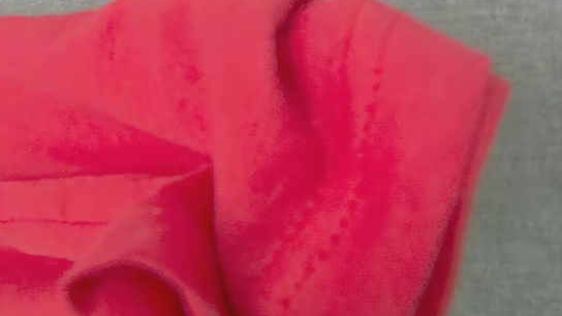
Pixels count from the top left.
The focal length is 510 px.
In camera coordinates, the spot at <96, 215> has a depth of 6.3 in.
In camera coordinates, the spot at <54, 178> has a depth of 6.7 in.
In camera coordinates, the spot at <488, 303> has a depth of 5.5 in.
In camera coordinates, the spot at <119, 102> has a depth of 5.9 in.
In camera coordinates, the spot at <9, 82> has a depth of 6.7 in.
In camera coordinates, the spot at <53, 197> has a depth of 6.6 in.
